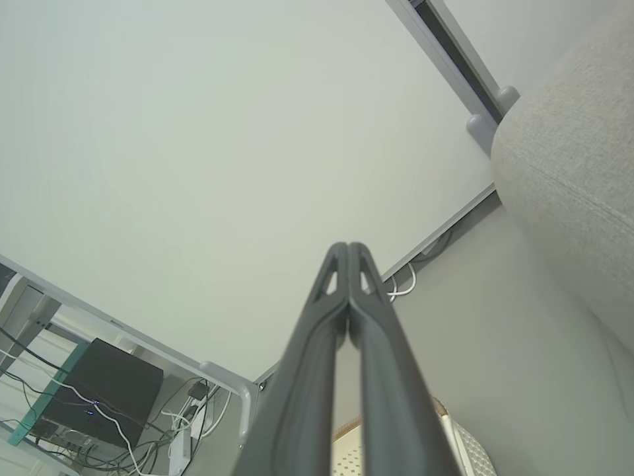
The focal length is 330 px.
Along the viewing axis, the surface at [160, 383] lies beyond the surface at [405, 235] by 1267 millimeters.
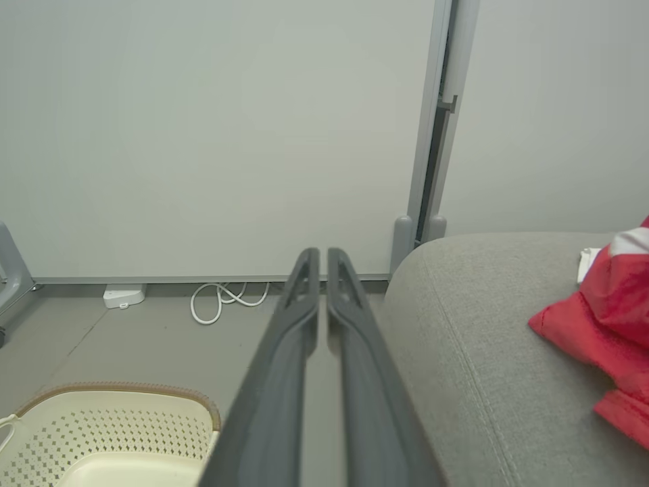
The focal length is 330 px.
Along the viewing axis, the surface at [213, 342] lies beyond the surface at [210, 74] by 143 millimeters.
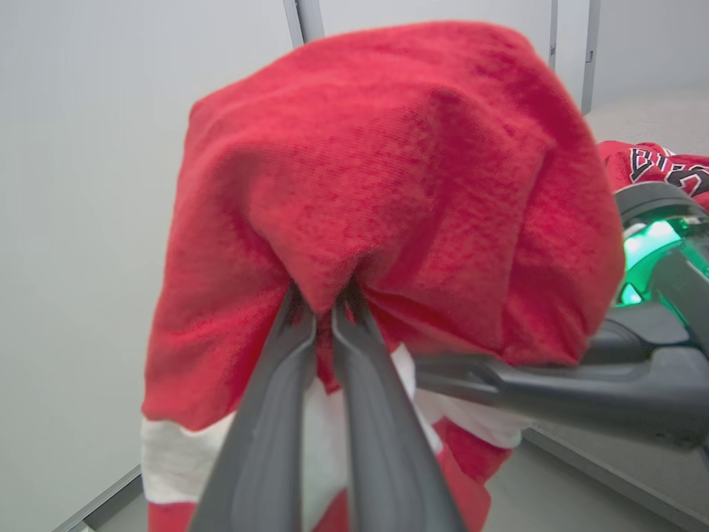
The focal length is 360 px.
Along the viewing axis, the surface at [18, 113] lies beyond the surface at [704, 348] by 287 millimeters.
